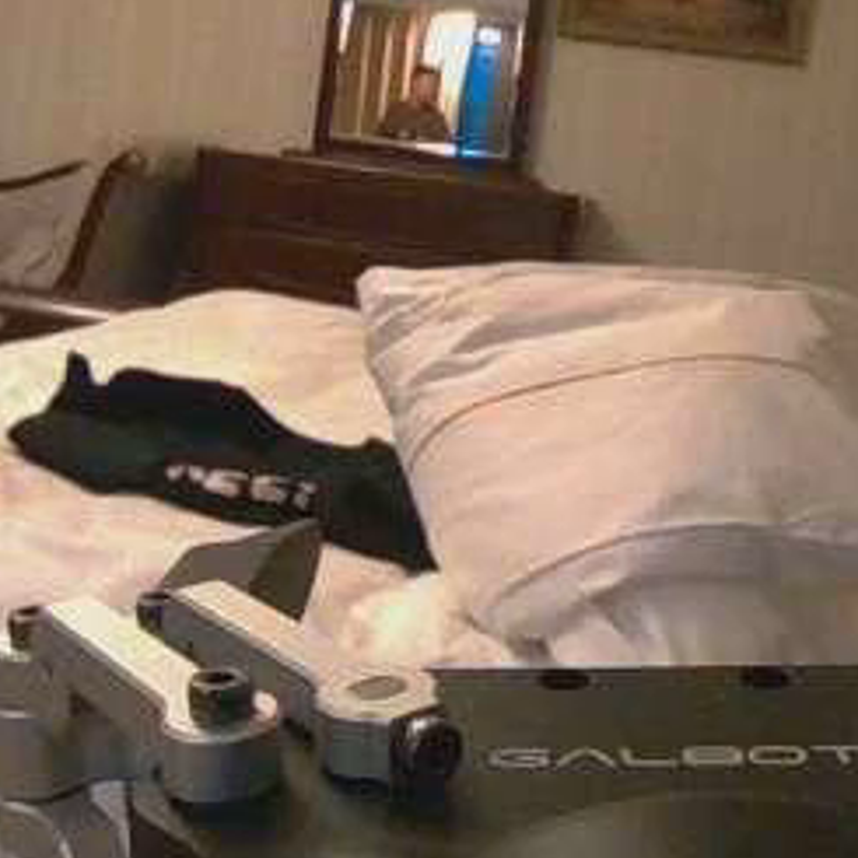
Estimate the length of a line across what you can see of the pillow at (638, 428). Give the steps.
Actual size ≈ 35.9 cm
Edges: (404, 462), (845, 398)
Size in the image = √((845 − 404)² + (462 − 398)²) = 446 px
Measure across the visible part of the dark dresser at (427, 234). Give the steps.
Actual size ≈ 111.2 cm
Edges: (193, 214), (573, 248)
Size in the image = √((573 − 193)² + (248 − 214)²) = 382 px
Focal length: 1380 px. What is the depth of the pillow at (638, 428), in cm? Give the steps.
Distance = focal length × actual size ÷ size in the image = 1380 × 35.9 ÷ 446 = 111.1 cm
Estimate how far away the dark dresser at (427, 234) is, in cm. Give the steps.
Distance = focal length × actual size ÷ size in the image = 1380 × 111.2 ÷ 382 = 401.7 cm
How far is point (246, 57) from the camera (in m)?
4.451
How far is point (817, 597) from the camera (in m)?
0.952
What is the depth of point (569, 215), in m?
3.955
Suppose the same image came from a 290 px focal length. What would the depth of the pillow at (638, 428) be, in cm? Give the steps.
Distance = focal length × actual size ÷ size in the image = 290 × 35.9 ÷ 446 = 23.3 cm
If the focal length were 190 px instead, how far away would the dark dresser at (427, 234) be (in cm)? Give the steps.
Distance = focal length × actual size ÷ size in the image = 190 × 111.2 ÷ 382 = 55.3 cm
